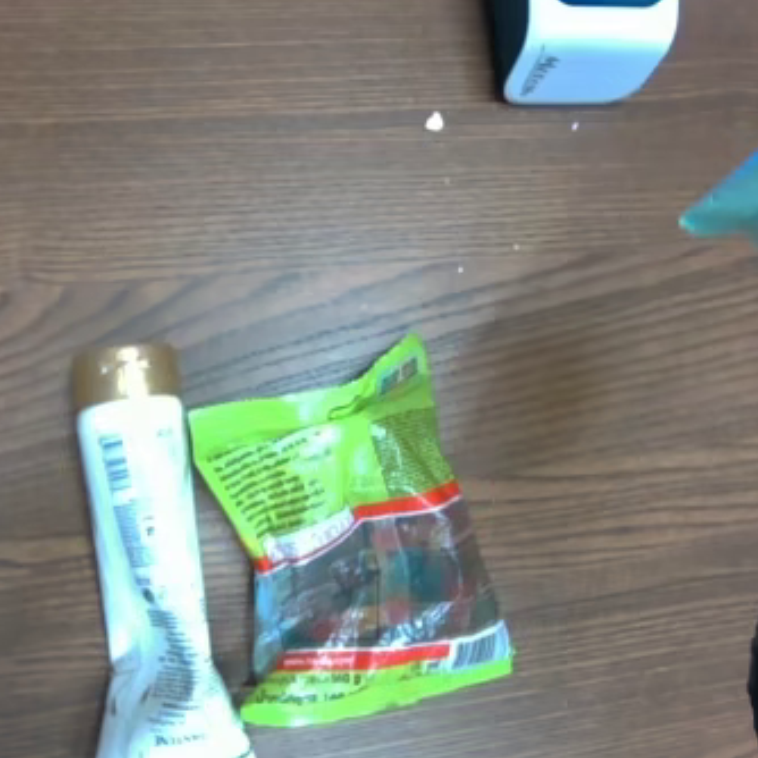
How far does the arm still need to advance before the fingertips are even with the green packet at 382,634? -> The gripper's remaining advance to be level with the green packet at 382,634 is 18.3 cm.
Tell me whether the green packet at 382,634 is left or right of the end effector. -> To grasp the green packet at 382,634, the jaws have to slide right.
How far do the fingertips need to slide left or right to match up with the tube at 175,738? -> In the left-right direction, the tube at 175,738 is displaced from the claw by 7.3 cm left.
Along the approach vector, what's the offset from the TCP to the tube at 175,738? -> The tube at 175,738 lies ahead of the gripper tips, along the gripper axis, by 13.6 cm.
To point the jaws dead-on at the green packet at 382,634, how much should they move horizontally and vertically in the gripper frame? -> The alignment correction needed for the green packet at 382,634 in gripper coordinates is 1.4 cm right and 18.4 cm down.
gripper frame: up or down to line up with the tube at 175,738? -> In the gripper frame, pointing straight at the tube at 175,738 requires the gripper to move down.
